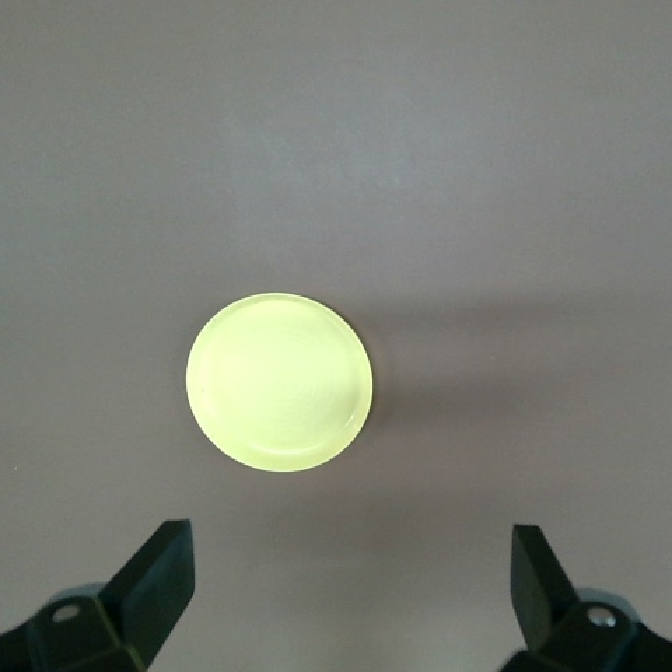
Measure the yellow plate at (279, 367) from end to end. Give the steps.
Actual size ≈ 18.7 cm
Opposite edges: (186, 382), (371, 382)
Size in the image = 371 − 186 = 185 px
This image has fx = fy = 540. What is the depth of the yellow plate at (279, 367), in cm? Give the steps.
Depth = focal length × actual size / size in the image = 540 × 18.7 / 185 = 54.6 cm
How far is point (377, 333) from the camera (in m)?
0.55
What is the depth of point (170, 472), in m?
0.57
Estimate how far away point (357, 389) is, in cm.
55.2
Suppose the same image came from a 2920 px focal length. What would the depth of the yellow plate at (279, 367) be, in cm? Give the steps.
Depth = focal length × actual size / size in the image = 2920 × 18.7 / 185 = 295.2 cm
